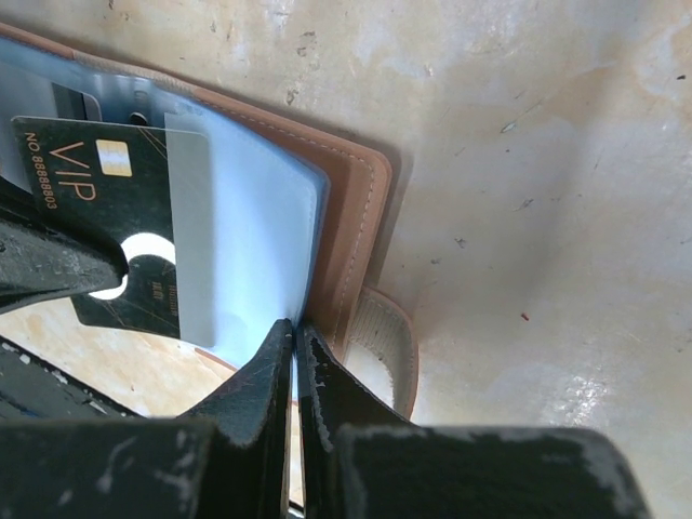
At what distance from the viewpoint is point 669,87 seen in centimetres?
8.6

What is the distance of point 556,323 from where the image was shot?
11.7cm

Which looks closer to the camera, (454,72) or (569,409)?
(454,72)

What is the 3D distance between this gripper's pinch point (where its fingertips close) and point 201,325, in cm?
4.0

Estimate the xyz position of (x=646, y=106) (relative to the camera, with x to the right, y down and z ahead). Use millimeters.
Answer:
(54, -28, 89)

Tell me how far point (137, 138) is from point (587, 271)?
117mm

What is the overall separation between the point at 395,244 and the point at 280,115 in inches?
1.77

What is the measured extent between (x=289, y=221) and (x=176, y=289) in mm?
56

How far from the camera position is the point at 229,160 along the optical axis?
0.125 meters

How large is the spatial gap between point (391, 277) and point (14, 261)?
0.116 m

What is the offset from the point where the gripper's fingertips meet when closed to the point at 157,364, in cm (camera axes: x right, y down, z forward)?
(-7.2, 2.7, 6.1)

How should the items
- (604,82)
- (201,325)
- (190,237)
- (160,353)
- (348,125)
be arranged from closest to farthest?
(604,82) → (348,125) → (190,237) → (201,325) → (160,353)

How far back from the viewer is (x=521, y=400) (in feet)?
0.434

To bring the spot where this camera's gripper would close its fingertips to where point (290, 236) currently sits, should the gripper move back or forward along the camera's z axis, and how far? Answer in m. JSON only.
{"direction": "back", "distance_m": 0.021}

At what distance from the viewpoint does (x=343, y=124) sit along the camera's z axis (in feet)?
0.376

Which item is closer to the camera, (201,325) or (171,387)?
(201,325)

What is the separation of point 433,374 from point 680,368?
0.059m

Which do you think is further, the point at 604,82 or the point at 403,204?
the point at 403,204

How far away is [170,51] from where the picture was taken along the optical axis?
0.409 feet

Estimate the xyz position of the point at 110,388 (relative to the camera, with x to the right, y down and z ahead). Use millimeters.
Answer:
(-128, 70, 243)

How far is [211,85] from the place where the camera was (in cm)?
12.5

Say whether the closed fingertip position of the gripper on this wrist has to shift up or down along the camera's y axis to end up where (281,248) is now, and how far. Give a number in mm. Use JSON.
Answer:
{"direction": "up", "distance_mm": 25}

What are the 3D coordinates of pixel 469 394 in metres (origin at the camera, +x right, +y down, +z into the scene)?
(0.036, 0.039, 0.139)

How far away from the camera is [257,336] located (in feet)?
0.514

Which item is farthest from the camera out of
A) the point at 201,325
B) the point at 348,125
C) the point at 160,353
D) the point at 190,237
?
the point at 160,353

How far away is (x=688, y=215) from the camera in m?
0.095

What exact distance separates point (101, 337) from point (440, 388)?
16.8 cm
